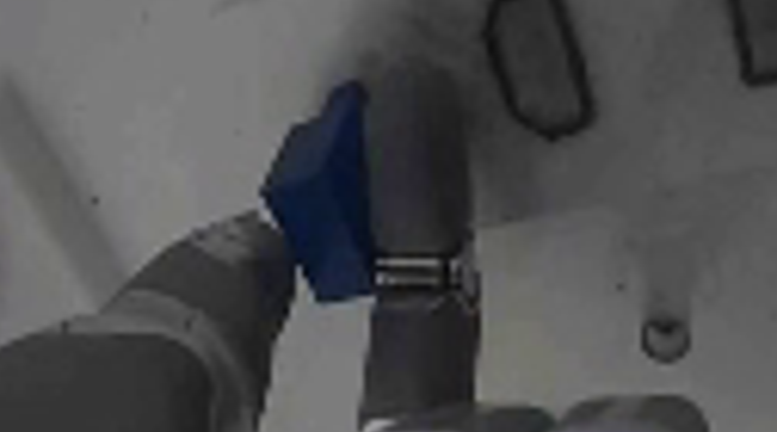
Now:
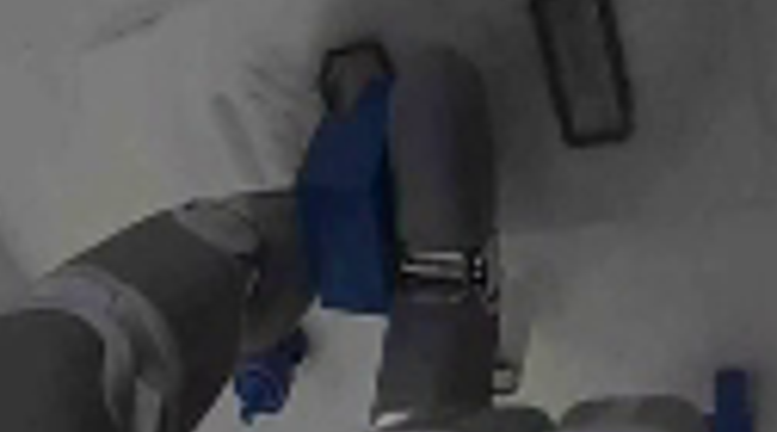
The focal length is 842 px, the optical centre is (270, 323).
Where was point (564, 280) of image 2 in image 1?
[726, 238]
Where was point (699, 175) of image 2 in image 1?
out of view
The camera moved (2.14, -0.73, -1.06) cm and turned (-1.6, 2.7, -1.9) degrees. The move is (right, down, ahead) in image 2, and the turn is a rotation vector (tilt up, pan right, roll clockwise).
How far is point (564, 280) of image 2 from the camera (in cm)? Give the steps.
Same point in image 1: (726, 238)
Lens distortion: too large to triangulate
Depth by eye ~ 15.6 cm
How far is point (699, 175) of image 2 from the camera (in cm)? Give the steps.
Same point in image 1: out of view, so can't triangulate
Depth by eye ~ 12.1 cm
